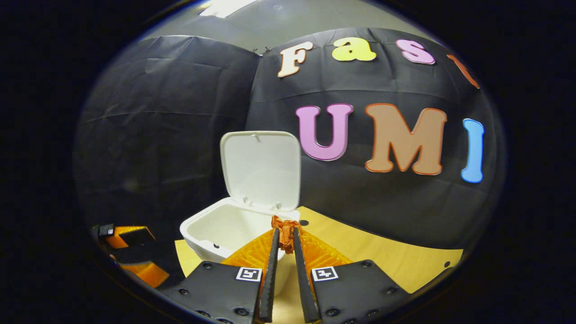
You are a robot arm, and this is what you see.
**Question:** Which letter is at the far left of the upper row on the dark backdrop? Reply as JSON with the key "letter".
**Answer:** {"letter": "F"}

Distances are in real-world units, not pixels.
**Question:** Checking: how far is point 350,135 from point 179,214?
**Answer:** around 1464 millimetres

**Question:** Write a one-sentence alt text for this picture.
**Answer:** A fisheye view shows a robot gripper in front of an open white container, with colourful letters on a black backdrop behind it.

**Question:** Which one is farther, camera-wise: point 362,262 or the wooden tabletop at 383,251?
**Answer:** the wooden tabletop at 383,251

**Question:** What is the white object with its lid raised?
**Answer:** An open white bin or box

